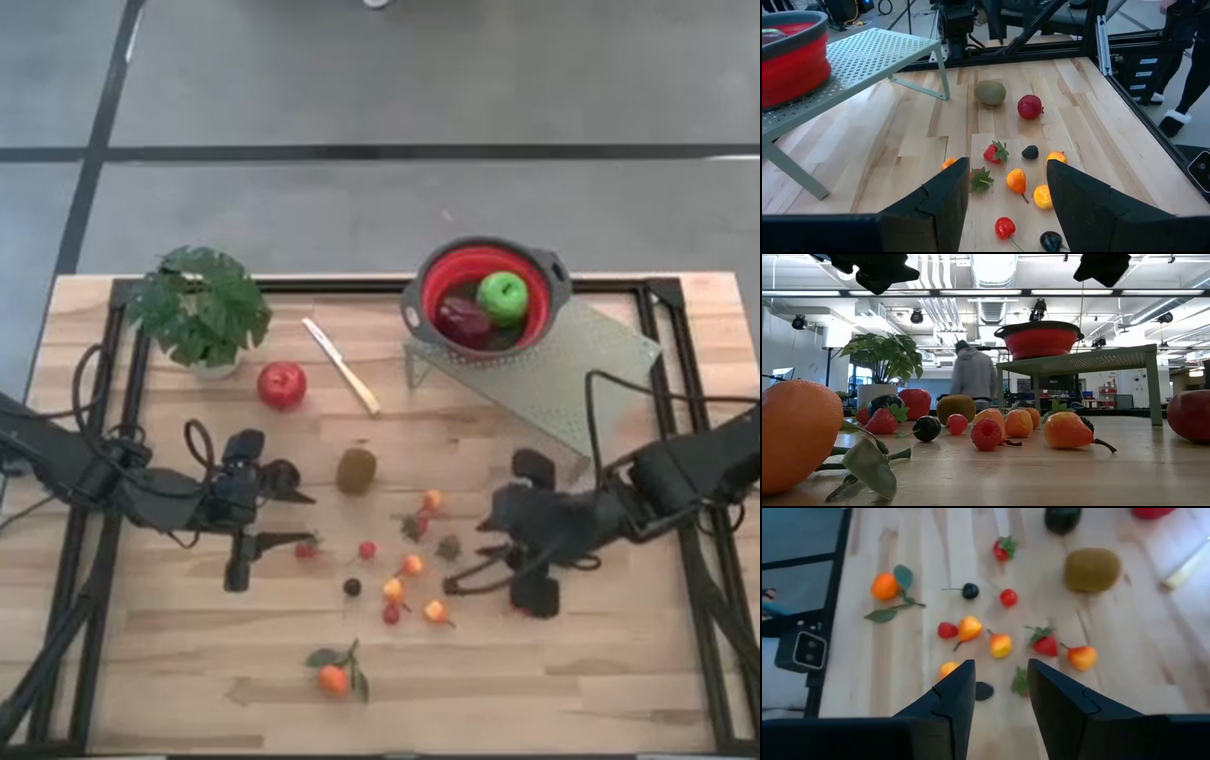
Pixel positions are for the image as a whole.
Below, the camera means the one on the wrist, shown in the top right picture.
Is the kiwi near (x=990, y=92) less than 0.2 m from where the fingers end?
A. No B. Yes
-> A
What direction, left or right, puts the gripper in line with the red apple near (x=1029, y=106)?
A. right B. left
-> A
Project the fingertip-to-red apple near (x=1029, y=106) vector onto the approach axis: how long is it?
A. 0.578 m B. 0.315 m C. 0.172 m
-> B
